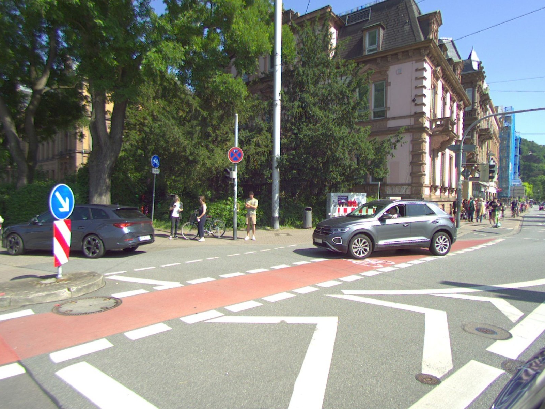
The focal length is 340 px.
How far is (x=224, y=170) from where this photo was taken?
13.3m

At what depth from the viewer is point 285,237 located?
1390 centimetres

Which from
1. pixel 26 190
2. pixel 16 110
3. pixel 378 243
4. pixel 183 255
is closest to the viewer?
pixel 378 243

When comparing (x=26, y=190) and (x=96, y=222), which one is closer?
(x=96, y=222)

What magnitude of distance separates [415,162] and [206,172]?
12.3m

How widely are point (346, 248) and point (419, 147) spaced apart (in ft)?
44.5

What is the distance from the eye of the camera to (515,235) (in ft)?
52.8

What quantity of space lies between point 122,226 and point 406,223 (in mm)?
7630

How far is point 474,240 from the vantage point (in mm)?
13797

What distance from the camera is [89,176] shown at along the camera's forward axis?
1598 cm

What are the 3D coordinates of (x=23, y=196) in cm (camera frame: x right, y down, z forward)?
(-1297, -41, 1717)

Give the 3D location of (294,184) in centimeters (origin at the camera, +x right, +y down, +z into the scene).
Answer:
(109, -96, 1683)

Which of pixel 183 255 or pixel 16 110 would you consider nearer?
pixel 183 255

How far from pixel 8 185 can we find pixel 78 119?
8.25 metres

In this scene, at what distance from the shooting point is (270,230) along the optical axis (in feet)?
51.9

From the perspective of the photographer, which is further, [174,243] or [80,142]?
[80,142]

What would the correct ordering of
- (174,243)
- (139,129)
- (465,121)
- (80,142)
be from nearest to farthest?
(174,243), (80,142), (465,121), (139,129)

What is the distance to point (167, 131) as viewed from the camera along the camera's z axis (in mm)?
14750

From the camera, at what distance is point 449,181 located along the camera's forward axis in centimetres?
2636

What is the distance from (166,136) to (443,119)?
16346mm

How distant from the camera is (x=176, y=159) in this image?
53.5 ft

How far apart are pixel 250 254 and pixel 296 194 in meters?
8.96

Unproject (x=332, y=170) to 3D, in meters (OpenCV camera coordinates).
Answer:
(2.78, -1.52, 15.87)
